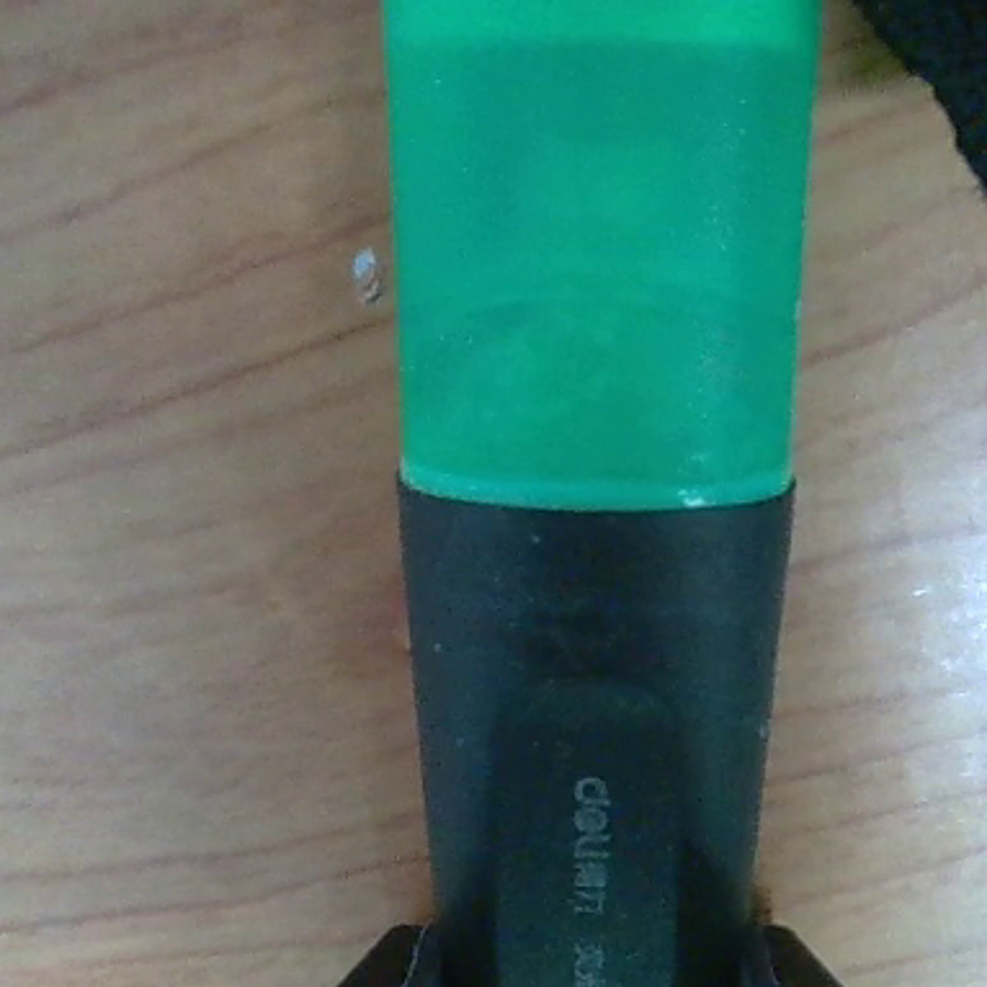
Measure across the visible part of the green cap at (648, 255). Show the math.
Physical span ≈ 2.6 cm
Endpoints: (398, 255), (800, 255)
Span in pixels = 800 - 398 = 402 px
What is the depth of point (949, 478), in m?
0.079
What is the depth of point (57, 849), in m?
0.094
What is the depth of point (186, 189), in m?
0.073
